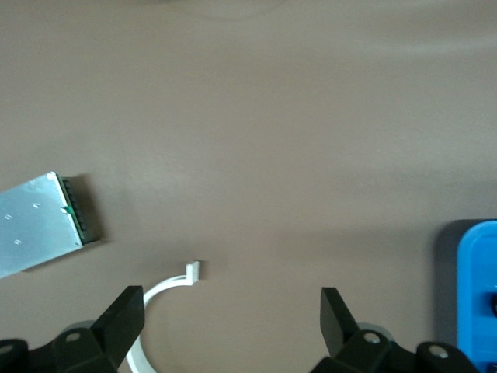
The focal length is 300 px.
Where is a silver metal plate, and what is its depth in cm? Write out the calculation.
Location: (35, 224)
Edges: (18, 185), (49, 259)
Apparent size = √((49 - 18)² + (259 - 185)²) = 80 px
True size ≈ 9.8 cm
Distance = focal length · true size / apparent size = 300 · 9.8 / 80 = 36.8 cm
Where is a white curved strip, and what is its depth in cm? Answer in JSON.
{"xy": [167, 286], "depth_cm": 36.8}
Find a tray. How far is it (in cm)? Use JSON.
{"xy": [475, 294], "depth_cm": 35.5}
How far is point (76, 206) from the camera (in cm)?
38.0
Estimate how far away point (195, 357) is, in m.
0.393
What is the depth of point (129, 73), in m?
0.388
